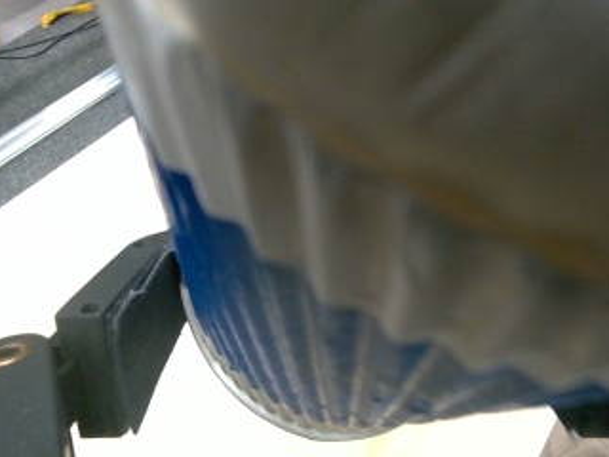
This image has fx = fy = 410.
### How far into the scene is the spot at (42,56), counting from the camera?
About 141.7 centimeters.

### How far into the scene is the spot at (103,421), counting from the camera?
About 6.8 centimeters.

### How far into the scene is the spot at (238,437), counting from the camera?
About 38.6 centimeters.

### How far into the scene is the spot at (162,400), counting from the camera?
About 39.2 centimeters.

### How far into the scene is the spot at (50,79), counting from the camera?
About 137.4 centimeters.

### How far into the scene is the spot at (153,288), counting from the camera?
About 8.0 centimeters.

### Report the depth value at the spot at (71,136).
About 127.5 centimeters.

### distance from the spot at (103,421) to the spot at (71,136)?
About 143.2 centimeters.

